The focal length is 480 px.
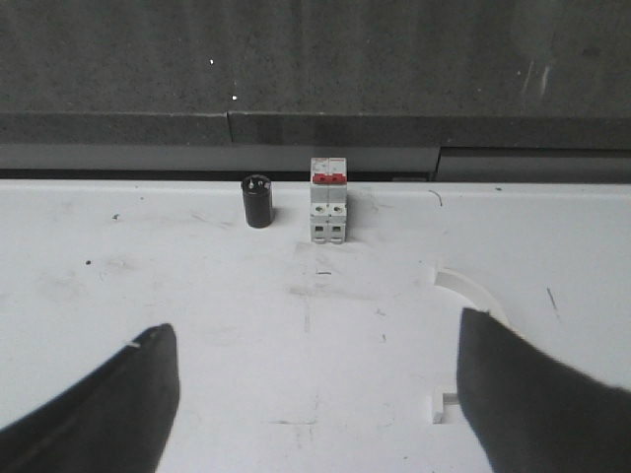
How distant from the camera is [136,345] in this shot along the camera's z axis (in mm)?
100

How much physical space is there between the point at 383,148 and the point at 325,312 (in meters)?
0.20

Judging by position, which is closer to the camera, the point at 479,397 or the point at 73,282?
the point at 479,397

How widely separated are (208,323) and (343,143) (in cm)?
23.0

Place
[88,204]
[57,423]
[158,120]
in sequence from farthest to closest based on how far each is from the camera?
[88,204] > [158,120] > [57,423]

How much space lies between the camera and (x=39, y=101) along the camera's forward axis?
20.09 inches

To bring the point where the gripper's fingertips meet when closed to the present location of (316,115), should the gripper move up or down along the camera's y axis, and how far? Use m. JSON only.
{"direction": "up", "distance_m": 0.142}

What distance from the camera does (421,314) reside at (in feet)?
1.44

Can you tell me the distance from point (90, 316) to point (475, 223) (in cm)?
38.9

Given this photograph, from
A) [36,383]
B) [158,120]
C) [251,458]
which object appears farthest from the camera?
[158,120]

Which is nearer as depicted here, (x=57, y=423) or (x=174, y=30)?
(x=57, y=423)

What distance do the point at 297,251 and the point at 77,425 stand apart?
0.42 m

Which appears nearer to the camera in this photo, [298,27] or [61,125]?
[61,125]

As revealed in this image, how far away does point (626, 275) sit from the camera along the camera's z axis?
0.47 metres

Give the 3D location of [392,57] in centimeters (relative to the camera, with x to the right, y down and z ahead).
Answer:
(9.4, -19.5, 56.8)

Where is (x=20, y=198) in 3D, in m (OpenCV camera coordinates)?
(-0.326, -0.030, 0.546)

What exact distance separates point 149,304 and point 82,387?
1.256 feet

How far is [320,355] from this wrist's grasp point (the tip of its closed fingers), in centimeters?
30.4

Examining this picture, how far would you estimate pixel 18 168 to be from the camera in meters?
0.57

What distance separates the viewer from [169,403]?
10.7cm

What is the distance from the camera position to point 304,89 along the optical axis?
522 millimetres

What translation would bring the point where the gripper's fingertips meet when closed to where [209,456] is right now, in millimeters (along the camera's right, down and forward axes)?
(-78, 136, 239)

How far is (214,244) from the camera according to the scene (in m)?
0.50

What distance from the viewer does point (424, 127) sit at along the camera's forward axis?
494 millimetres

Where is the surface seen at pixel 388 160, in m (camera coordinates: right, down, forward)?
(0.087, -0.074, 0.552)

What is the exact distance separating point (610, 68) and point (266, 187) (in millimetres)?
406

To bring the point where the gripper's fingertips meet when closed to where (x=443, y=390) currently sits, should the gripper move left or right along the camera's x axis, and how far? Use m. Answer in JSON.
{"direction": "right", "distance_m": 0.097}
